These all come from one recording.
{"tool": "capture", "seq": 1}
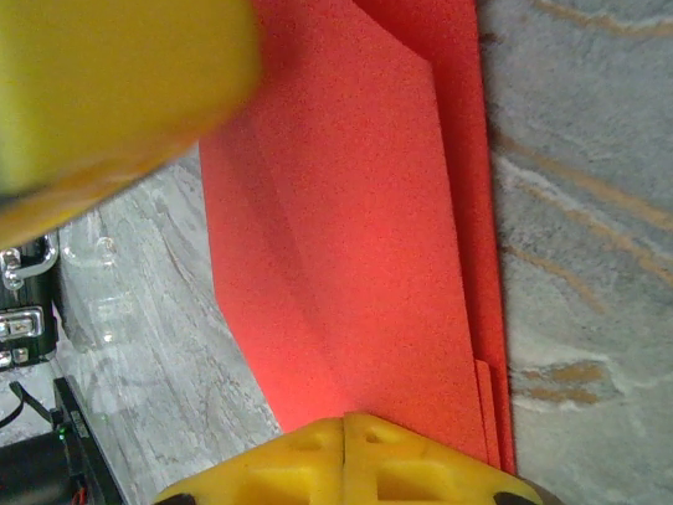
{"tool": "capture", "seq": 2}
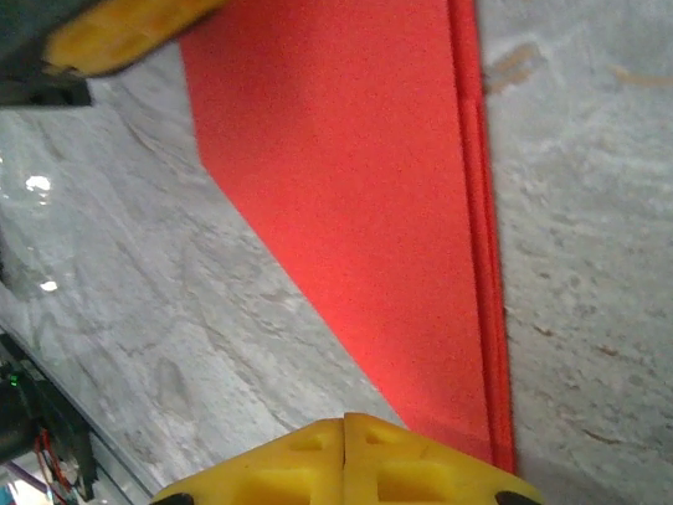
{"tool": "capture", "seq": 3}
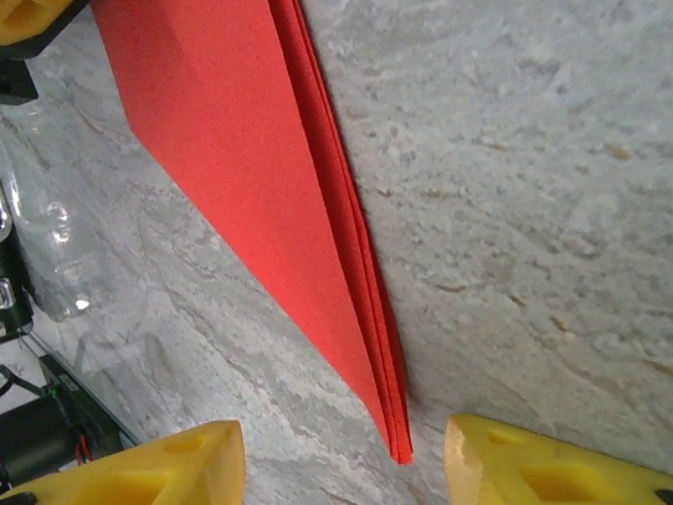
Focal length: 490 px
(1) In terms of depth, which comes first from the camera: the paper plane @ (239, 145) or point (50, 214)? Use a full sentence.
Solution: Of the paper plane @ (239, 145) and point (50, 214), nearest the camera position is the paper plane @ (239, 145).
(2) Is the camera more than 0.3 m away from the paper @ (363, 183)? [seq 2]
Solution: no
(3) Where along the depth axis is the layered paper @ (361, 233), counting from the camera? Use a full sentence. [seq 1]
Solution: From where the picture was taken, the layered paper @ (361, 233) is about 0.085 m away.
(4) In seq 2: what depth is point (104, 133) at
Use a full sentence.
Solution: Along the camera's viewing axis, point (104, 133) is 0.200 m out.
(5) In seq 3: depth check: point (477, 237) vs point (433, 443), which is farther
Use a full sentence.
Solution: Of point (477, 237) and point (433, 443), the more distant from the viewpoint is point (433, 443).
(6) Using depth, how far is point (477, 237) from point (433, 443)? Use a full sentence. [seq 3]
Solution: Going straight from point (477, 237) to point (433, 443) covers 0.048 m.
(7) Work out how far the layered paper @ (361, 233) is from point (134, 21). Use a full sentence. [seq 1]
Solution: The layered paper @ (361, 233) and point (134, 21) are 0.046 m apart.
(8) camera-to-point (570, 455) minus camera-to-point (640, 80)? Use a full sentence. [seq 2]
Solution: The distance from the camera to point (570, 455) exceeds that to point (640, 80) by 0.021 m.
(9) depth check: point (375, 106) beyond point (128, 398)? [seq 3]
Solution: no
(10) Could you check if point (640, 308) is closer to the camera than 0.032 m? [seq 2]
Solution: no
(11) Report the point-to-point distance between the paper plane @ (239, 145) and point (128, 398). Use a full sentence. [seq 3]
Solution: The distance separating the paper plane @ (239, 145) and point (128, 398) is roughly 0.233 m.
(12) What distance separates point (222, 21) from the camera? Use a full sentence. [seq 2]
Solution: The camera is separated from point (222, 21) by 0.129 m.
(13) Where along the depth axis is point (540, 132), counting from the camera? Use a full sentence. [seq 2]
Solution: Looking through the camera, point (540, 132) is about 0.080 m away.
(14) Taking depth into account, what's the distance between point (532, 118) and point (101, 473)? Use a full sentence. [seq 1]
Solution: A straight line from point (532, 118) to point (101, 473) would be 0.390 m long.
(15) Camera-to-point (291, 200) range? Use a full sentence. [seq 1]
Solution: The camera sees point (291, 200) at a depth of 0.101 m.
